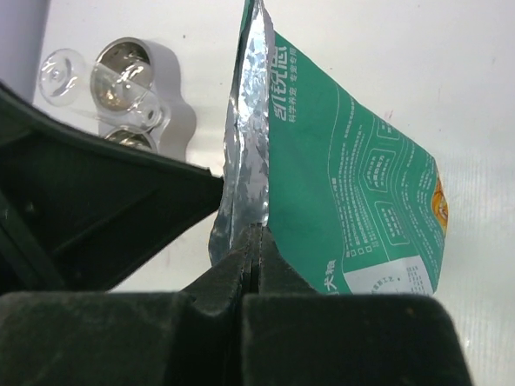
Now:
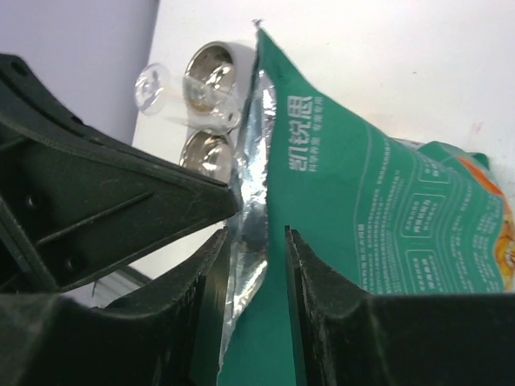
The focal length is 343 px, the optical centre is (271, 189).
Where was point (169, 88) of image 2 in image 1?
[83, 78]
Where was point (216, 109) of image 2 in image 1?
[135, 105]
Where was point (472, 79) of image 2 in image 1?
[381, 73]
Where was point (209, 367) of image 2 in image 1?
on the gripper
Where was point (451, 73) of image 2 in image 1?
[362, 68]
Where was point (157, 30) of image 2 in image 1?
[49, 27]
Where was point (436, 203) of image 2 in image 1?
[388, 159]
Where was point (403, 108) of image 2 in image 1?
hidden
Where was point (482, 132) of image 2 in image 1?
[393, 119]
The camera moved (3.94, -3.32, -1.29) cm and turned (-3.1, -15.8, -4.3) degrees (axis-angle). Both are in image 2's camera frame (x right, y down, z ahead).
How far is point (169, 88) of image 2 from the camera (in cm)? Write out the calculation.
In image 1: (83, 78)
Lens distortion: small
Without the rotation = (83, 78) rotated by (3.1, 15.8, 4.3) degrees = (198, 60)
Disparity in x = 198 − 169 = 29 px
Pixels from centre = 198 − 271 = -73 px
Depth = (focal length × move right − pixels from centre × move ahead) ÷ disparity = (343 × 3.94 − (-73) × (-1.29)) ÷ 29 = (1351.42 − 94.17) ÷ 29 = 1257.25 ÷ 29 = 43.4 cm
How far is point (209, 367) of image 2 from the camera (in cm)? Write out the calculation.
In image 1: it moves with the camera, so can't triangulate
Estimated depth ≈ 9.9 cm
